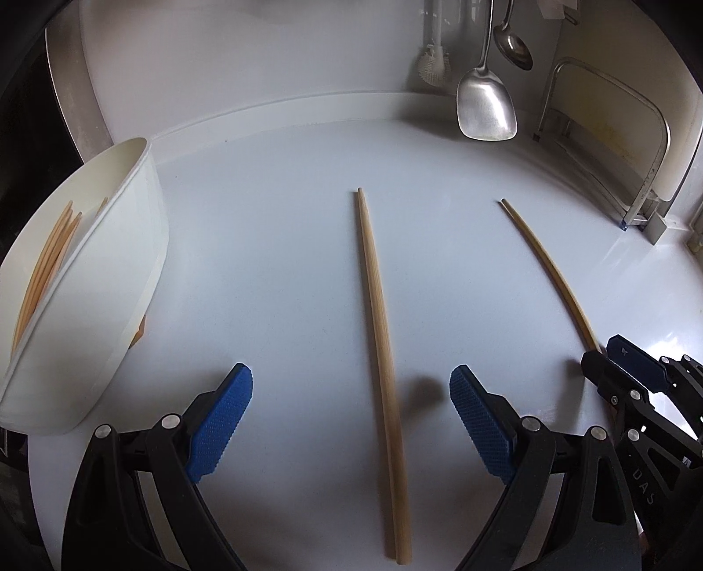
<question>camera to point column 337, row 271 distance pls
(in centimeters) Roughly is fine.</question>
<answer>16cm</answer>
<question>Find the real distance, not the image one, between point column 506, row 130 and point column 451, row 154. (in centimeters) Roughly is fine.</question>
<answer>10cm</answer>
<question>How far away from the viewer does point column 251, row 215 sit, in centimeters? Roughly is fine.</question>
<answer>20cm</answer>
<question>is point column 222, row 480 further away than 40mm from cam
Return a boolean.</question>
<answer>true</answer>
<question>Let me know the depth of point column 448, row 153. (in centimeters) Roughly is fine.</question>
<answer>26cm</answer>
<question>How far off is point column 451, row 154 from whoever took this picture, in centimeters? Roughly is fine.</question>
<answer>25cm</answer>
